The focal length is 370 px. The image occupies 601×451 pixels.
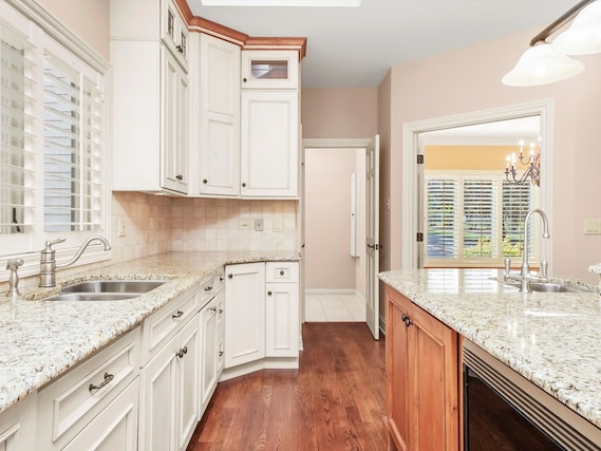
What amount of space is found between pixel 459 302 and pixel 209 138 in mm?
2206

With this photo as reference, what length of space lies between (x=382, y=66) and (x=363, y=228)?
2289 mm

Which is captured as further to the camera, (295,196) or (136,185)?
(295,196)

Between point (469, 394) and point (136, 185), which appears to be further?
point (136, 185)

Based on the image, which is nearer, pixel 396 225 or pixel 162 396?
pixel 162 396

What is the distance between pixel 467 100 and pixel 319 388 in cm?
264

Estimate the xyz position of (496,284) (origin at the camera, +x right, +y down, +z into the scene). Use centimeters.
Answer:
(85, 26, 162)

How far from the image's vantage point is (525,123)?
5.53 metres

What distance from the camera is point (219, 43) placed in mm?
2871

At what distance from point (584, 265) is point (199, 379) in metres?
2.75

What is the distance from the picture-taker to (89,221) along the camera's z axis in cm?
201

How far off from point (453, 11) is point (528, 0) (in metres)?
0.47

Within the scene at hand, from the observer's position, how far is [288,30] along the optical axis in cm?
291

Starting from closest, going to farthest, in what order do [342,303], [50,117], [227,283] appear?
[50,117]
[227,283]
[342,303]

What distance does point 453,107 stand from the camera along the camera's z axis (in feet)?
10.8

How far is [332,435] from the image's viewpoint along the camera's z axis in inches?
79.3

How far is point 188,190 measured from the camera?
2.75 meters

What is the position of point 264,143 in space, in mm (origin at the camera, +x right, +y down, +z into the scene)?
(-296, -676, 3038)

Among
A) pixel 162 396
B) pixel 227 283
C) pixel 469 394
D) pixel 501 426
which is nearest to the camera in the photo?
pixel 501 426

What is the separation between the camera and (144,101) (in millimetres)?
2200

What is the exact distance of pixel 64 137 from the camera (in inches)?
69.8

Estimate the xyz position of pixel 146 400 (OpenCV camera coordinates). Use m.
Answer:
(-0.52, 0.59, 1.25)

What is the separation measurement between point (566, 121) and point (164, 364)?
10.2 feet
